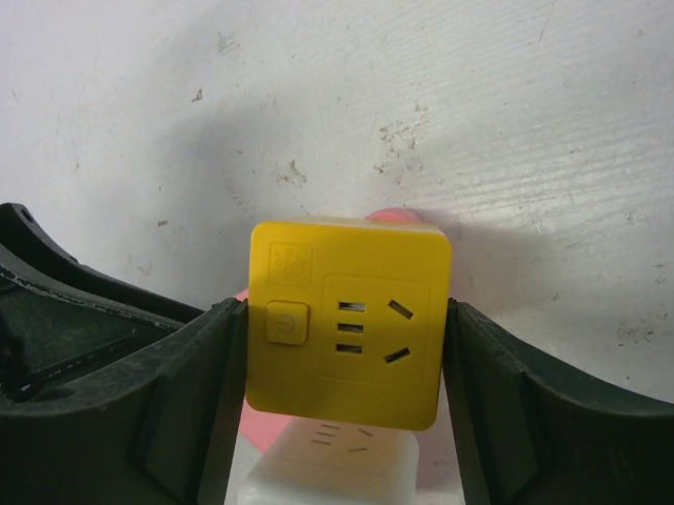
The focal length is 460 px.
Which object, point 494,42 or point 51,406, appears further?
point 494,42

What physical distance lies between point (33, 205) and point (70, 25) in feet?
0.563

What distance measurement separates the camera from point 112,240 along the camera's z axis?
1.213ft

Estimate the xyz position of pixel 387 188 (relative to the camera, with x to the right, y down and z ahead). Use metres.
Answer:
(0.025, -0.031, 0.224)

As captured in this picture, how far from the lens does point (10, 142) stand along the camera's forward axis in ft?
1.532

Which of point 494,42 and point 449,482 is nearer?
point 494,42

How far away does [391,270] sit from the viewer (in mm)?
127

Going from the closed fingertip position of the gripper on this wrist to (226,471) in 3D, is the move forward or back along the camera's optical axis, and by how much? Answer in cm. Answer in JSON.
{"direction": "back", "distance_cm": 2.8}

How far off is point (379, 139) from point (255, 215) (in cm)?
9.3

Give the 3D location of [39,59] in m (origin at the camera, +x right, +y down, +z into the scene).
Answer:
(-0.268, -0.175, 0.419)

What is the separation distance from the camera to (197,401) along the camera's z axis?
3.85 inches

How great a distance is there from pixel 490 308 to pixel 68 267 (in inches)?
8.07

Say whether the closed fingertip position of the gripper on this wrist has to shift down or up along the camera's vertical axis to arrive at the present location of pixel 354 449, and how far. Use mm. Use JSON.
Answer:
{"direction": "down", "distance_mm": 54}

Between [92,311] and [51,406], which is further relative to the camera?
[92,311]

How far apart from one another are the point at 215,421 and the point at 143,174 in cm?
27.3

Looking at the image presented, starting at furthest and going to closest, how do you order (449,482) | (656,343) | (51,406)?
(449,482), (656,343), (51,406)

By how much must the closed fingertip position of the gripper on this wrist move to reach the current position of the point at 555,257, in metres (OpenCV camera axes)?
(0.085, -0.016, 0.032)

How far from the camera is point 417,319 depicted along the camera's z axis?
0.127 metres

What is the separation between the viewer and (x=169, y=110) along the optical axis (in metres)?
0.318

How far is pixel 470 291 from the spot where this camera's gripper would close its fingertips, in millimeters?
78

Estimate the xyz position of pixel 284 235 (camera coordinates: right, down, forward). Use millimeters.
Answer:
(-15, -5, 133)

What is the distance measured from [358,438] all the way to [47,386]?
0.409ft

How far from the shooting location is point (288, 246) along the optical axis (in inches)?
5.24

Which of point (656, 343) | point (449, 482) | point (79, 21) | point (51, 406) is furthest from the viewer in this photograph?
point (79, 21)

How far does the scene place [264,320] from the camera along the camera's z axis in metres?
0.136

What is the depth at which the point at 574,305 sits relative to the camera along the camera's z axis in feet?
0.584

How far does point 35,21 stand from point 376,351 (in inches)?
18.48
